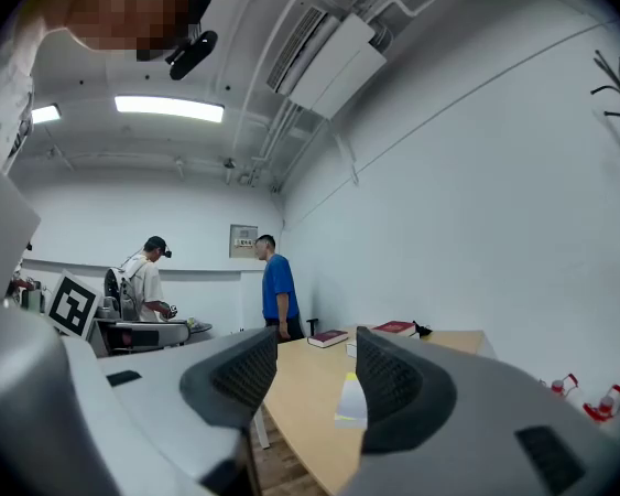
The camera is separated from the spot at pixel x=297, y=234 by 246.5cm.
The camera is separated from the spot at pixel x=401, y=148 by 106.0cm.
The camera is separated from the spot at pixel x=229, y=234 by 245.4cm.
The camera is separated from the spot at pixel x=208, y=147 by 208.1cm.
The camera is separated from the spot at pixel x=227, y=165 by 200.3cm.
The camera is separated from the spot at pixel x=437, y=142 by 81.6cm.
